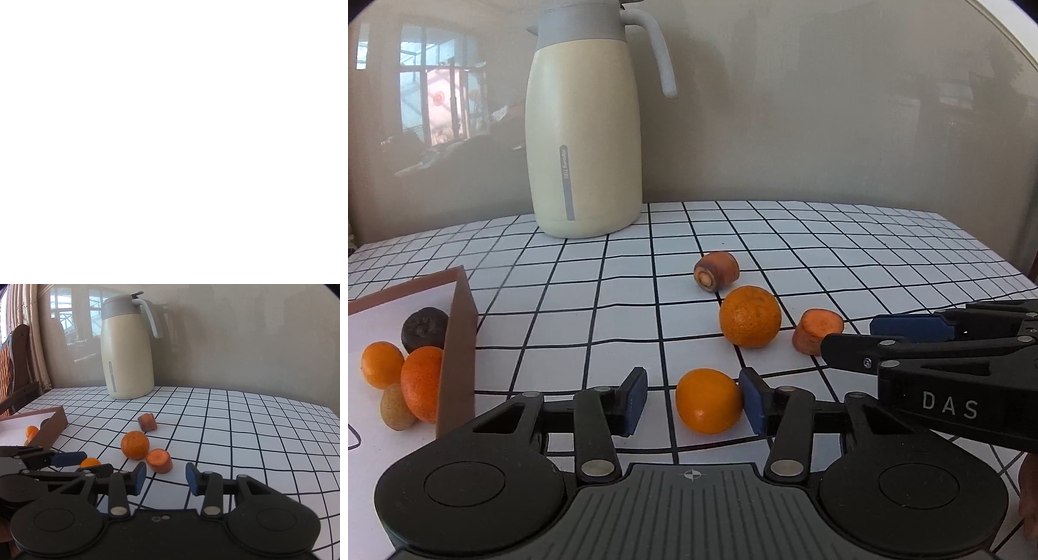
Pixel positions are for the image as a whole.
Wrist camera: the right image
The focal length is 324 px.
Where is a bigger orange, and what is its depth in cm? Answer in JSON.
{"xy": [750, 316], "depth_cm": 18.7}
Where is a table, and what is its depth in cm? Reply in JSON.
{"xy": [866, 257], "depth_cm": 31.7}
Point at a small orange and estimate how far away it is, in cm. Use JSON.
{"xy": [708, 400], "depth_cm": 13.3}
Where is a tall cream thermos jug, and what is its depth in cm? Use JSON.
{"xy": [585, 129], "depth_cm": 27.2}
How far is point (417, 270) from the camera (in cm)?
28.1
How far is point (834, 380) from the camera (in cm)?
18.0
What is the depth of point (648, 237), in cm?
33.8
